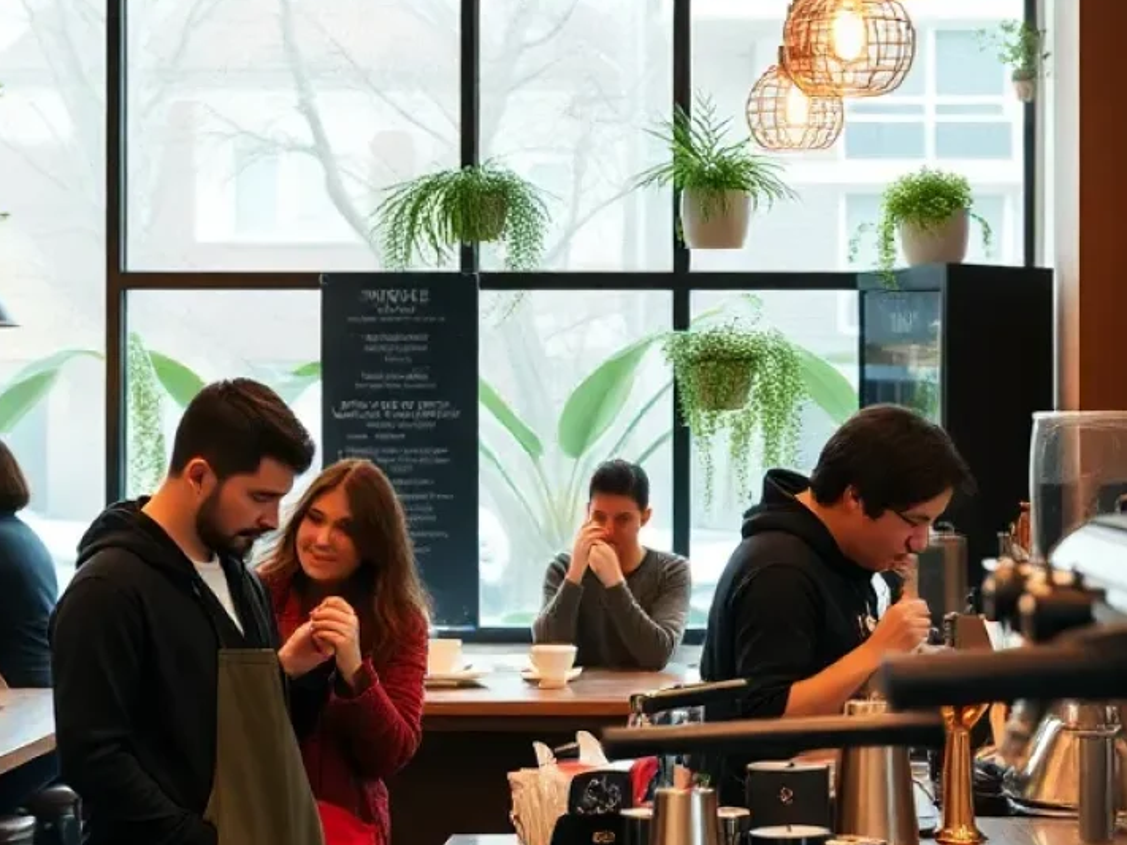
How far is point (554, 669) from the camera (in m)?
6.191
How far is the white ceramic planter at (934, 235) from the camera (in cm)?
768.8
